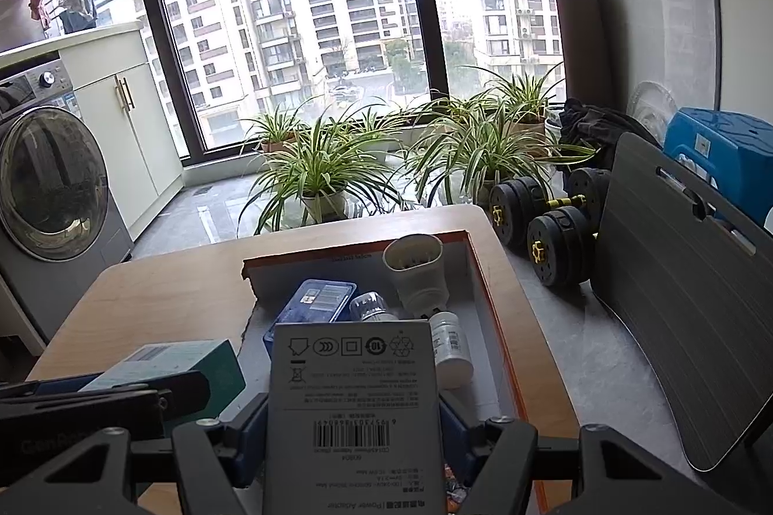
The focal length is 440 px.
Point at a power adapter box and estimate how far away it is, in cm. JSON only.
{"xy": [353, 409], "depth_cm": 12.2}
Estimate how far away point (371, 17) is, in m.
1.57
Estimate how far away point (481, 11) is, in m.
1.50
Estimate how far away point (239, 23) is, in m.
1.61
